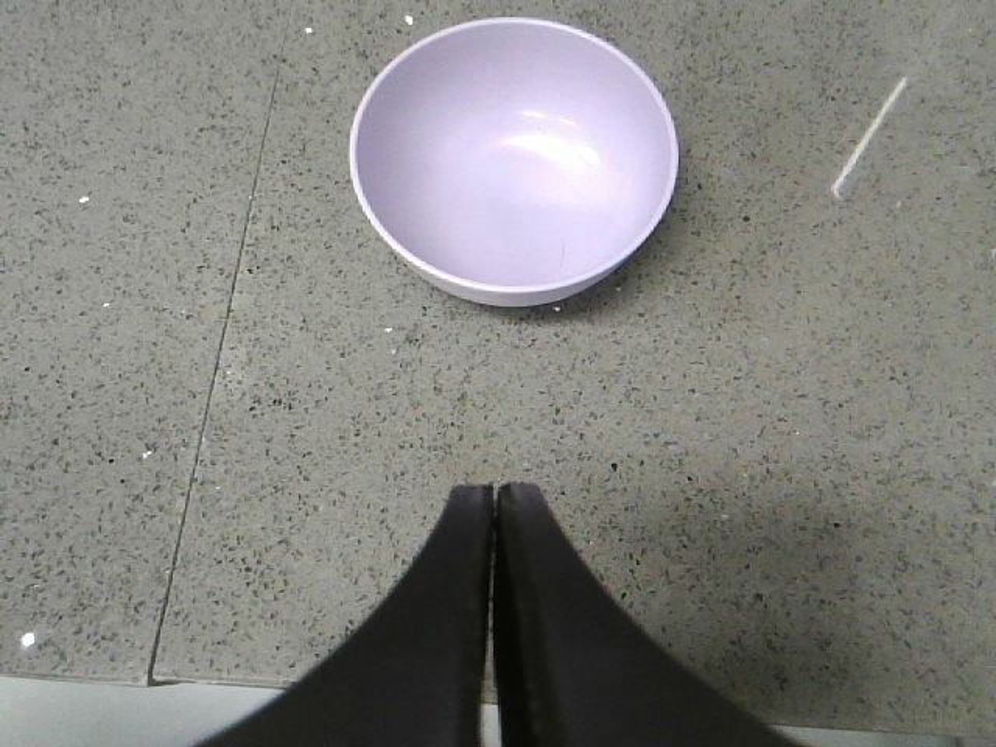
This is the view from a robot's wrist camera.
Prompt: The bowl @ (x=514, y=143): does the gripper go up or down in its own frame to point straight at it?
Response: Shift up.

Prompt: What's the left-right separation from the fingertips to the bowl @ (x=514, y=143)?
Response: I'd say 1.0cm to the right.

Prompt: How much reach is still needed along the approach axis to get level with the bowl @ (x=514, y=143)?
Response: About 27.1cm, forward only.

